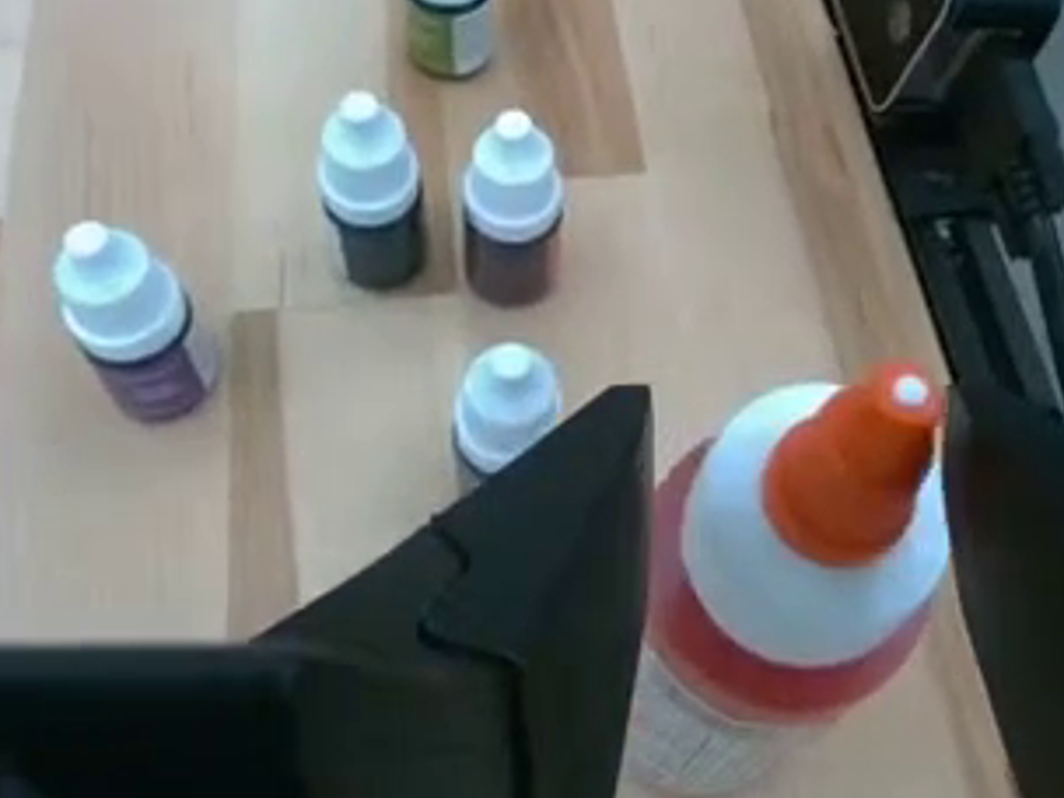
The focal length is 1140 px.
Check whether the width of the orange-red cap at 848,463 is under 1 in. Yes.
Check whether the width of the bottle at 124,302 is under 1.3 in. Yes.
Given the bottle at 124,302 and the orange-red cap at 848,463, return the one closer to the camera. orange-red cap
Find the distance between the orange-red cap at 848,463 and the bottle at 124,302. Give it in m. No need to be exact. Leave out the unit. 0.13
